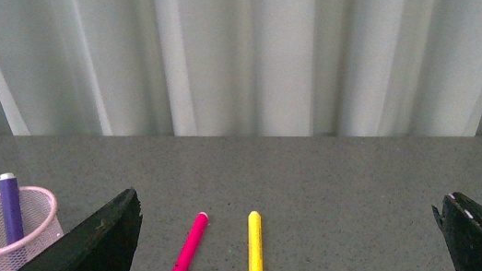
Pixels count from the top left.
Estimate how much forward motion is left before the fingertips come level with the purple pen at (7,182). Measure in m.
0.190m
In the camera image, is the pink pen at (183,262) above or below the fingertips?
below
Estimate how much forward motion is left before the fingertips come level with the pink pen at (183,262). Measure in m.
0.192m
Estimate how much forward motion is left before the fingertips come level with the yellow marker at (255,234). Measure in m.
0.229m
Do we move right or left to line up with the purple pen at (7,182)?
left
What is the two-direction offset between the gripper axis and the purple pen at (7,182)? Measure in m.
0.241m to the left, then 0.152m down
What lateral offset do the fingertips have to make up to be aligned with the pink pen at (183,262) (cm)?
8.6cm to the left
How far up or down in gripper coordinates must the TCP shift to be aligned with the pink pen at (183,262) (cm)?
26.5cm down
